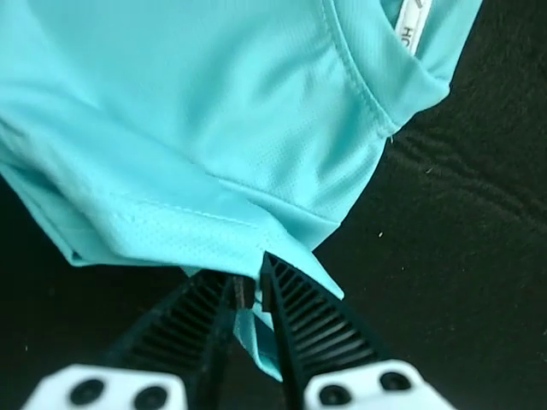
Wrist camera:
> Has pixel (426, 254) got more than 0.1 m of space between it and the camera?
Yes
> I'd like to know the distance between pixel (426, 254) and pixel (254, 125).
Roughly 0.120 m
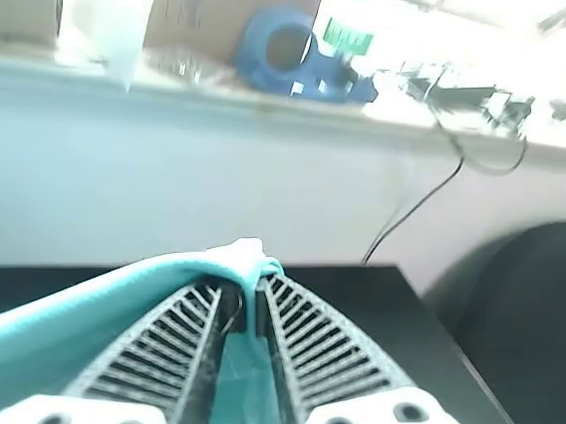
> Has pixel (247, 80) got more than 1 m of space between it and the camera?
No
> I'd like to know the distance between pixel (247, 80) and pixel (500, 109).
Roughly 0.422 m
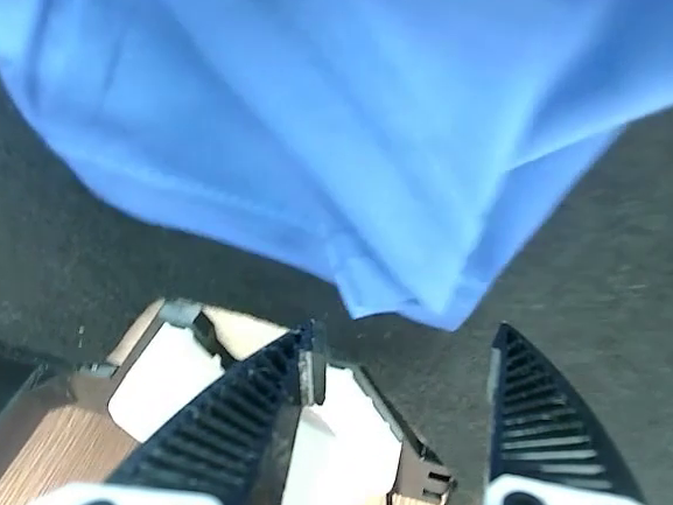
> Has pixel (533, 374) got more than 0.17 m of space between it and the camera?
No
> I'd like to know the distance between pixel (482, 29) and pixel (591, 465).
Roughly 0.077 m
